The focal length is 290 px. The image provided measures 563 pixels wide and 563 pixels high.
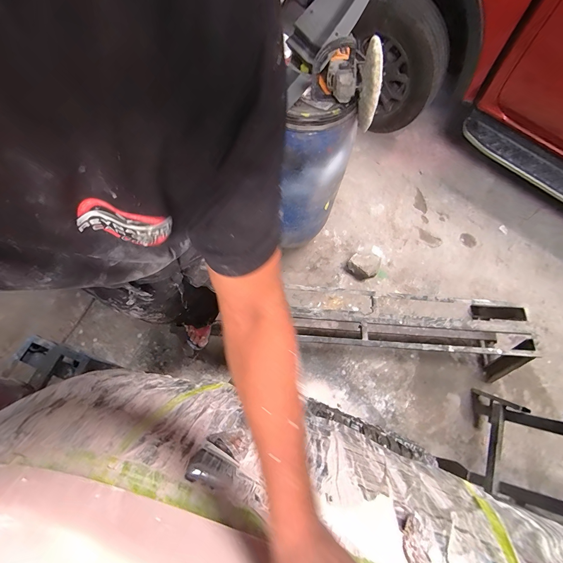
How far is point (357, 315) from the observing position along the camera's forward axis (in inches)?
51.70

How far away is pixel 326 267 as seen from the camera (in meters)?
1.733

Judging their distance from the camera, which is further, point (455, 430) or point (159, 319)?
point (455, 430)

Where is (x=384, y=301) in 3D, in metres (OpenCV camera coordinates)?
(0.602, 0.117, 1.672)

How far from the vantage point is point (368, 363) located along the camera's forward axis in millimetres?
1558

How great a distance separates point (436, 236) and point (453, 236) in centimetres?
9.2

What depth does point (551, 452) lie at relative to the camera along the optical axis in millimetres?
1389

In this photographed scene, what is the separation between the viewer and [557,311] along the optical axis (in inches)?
61.64

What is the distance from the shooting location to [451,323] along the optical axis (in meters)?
1.320

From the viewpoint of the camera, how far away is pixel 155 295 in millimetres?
671

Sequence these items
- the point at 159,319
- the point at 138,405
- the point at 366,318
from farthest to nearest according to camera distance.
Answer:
the point at 366,318, the point at 159,319, the point at 138,405

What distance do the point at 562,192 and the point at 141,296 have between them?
6.845 ft

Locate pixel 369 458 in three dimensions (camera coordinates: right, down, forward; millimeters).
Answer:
(163, 327, 527)

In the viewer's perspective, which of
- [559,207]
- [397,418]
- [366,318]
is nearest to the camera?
[366,318]

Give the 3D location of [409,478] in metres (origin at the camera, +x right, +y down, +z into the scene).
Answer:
(0.223, 0.344, 0.498)

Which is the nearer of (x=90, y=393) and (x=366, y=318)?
(x=90, y=393)

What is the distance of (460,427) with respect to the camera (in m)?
1.447

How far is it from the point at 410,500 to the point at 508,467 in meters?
1.405

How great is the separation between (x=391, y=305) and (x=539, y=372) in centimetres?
85.7

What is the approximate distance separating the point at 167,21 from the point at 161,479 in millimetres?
471

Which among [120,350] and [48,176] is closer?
[48,176]

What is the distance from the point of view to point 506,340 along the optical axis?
5.082ft

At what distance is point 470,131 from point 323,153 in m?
1.239
